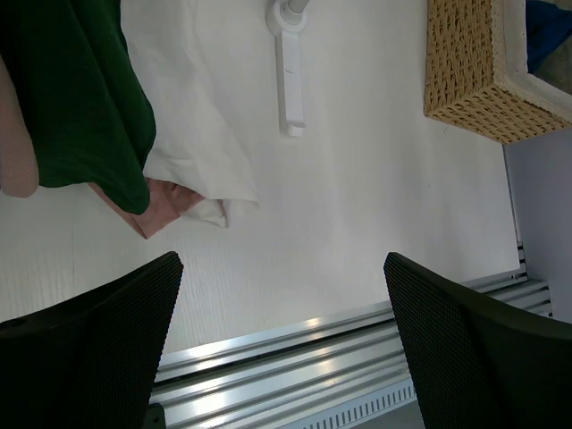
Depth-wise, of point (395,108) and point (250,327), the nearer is point (250,327).
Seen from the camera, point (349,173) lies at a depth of 56 cm.
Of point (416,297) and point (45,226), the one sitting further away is point (45,226).
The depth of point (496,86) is 53 cm.
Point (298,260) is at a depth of 51 cm.
